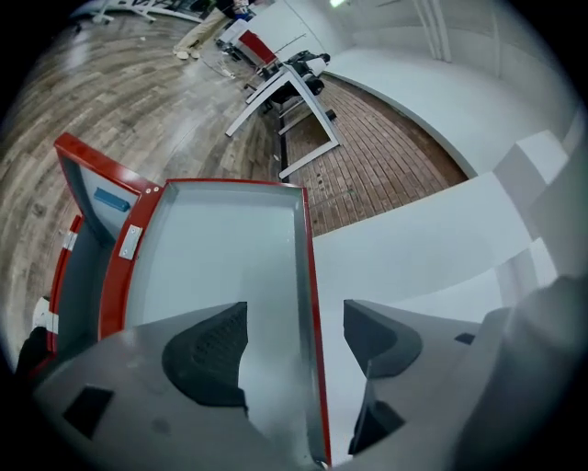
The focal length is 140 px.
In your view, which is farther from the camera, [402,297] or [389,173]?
[389,173]

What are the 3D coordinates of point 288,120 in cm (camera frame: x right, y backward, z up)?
(-16.6, -208.6, 206.5)

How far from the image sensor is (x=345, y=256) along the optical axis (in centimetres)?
66.9

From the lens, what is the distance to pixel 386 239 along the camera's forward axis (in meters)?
0.579

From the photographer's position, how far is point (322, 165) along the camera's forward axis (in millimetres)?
1249

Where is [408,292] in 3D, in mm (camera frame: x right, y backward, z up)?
(455, -458, -236)

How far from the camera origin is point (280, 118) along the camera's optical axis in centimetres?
230.0

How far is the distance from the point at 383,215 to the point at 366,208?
27.7 cm

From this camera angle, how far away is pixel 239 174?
0.988 meters

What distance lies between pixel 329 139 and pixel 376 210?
100.2cm

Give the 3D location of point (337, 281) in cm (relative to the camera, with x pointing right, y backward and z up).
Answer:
(19.9, -65.0, -23.3)

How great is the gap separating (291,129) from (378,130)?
139.3 centimetres

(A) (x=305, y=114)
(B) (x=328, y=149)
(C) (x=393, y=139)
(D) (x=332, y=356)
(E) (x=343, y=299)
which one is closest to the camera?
(E) (x=343, y=299)

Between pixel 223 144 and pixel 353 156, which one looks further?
pixel 353 156

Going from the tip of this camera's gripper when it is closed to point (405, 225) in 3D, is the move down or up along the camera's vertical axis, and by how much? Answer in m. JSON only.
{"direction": "up", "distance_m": 0.094}

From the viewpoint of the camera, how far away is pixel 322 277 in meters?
0.703

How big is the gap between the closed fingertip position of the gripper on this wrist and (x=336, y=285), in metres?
0.601

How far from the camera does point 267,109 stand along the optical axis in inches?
75.32

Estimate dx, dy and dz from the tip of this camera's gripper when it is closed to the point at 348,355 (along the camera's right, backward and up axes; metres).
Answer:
(0.284, -0.508, -0.636)

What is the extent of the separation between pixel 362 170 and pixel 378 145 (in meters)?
0.294

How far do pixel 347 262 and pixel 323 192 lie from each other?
68.8 cm

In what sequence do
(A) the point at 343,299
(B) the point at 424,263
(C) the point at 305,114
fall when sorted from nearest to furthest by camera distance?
(B) the point at 424,263 < (A) the point at 343,299 < (C) the point at 305,114

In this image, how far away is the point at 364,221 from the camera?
0.673 meters

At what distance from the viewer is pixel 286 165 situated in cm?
159.0

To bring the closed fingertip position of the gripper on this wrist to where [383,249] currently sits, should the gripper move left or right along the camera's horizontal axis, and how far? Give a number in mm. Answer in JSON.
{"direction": "right", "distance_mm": 384}

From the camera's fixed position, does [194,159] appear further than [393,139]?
No

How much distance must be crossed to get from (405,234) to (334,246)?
1.146ft
